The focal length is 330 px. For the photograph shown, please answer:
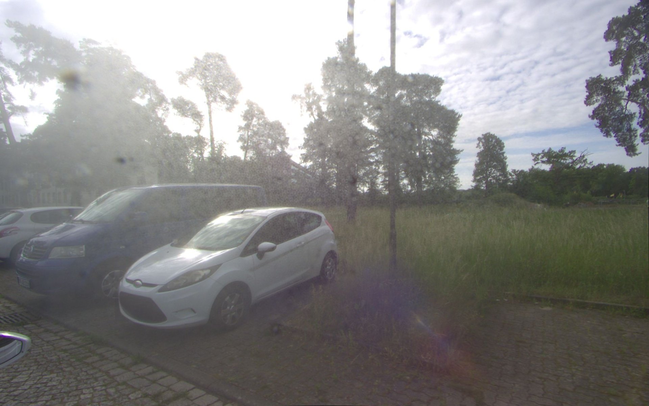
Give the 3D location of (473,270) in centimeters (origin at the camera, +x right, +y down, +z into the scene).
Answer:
(247, 98, 553)

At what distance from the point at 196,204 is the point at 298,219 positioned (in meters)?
2.24

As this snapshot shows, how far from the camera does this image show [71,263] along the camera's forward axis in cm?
489

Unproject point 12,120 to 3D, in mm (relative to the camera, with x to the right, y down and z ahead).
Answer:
(-33506, -9116, 35580)

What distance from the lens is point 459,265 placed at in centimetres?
456

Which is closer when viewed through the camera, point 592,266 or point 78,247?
point 78,247

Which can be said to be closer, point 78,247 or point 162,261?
point 162,261

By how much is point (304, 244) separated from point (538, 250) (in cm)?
540

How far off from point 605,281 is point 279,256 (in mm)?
5237

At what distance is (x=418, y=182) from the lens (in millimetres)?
46485

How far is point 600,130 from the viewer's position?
3606 cm

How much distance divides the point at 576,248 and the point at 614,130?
40754mm

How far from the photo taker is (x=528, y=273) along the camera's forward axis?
5874 mm

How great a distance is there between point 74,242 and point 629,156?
157ft

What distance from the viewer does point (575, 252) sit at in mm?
5742

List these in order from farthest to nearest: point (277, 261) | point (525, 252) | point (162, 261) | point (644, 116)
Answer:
1. point (644, 116)
2. point (525, 252)
3. point (277, 261)
4. point (162, 261)

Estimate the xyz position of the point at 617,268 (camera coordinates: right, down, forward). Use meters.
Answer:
(4.73, 0.93, 5.37)

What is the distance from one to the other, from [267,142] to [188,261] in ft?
210

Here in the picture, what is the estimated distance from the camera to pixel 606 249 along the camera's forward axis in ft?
22.3

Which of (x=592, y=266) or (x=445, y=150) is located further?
(x=445, y=150)

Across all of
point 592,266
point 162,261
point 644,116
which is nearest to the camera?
point 162,261

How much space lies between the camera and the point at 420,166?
46.4 m

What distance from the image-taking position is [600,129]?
36.7m
